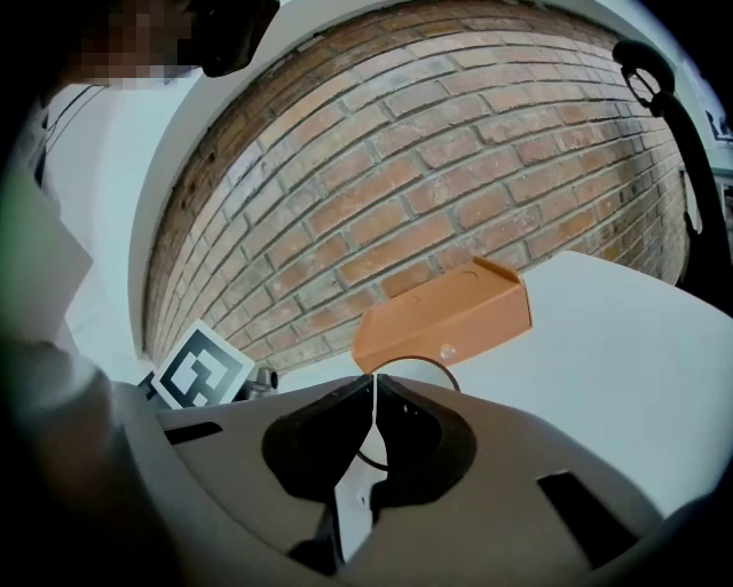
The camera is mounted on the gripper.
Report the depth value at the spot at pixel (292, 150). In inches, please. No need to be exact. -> 11
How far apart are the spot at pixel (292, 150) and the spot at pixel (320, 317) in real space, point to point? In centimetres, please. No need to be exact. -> 36
